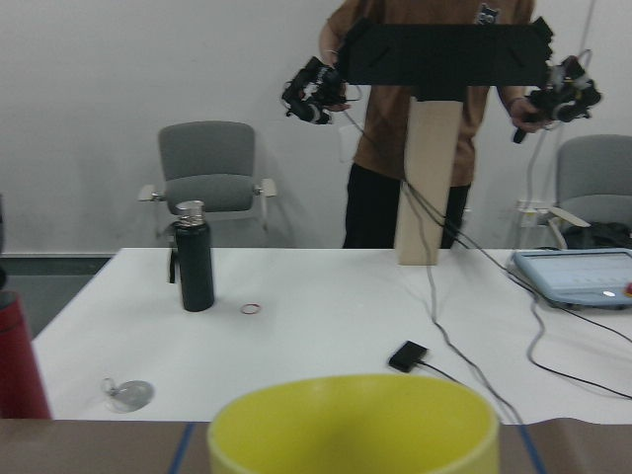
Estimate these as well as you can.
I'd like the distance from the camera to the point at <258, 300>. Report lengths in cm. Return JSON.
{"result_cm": 89.9}
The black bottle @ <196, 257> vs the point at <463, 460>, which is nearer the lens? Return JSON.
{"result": "point at <463, 460>"}
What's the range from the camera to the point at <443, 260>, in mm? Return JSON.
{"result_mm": 1055}
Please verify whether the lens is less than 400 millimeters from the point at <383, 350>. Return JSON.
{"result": false}
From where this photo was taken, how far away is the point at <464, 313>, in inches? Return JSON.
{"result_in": 34.3}
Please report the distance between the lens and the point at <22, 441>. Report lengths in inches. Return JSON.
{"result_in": 20.9}
